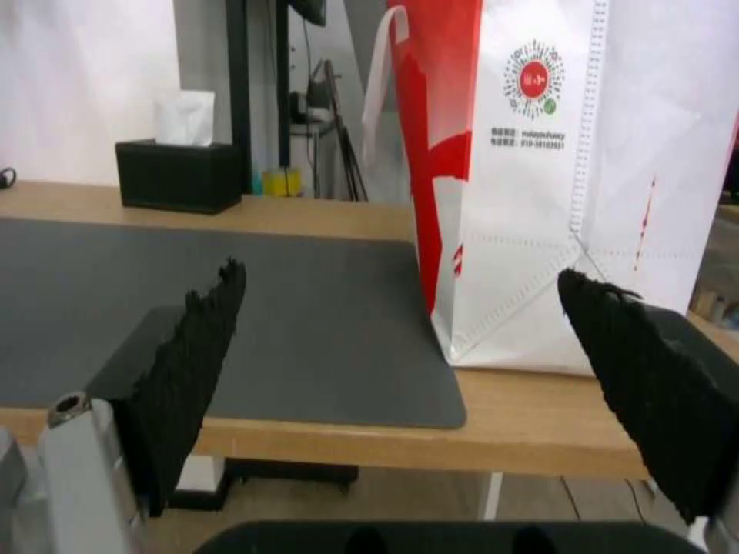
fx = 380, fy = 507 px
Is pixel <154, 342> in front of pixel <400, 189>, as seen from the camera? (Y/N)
Y.
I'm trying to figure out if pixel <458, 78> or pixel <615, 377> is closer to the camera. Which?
Pixel <615, 377>.
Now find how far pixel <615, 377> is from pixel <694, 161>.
28.9 cm.
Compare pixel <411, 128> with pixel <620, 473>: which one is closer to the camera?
Pixel <620, 473>.
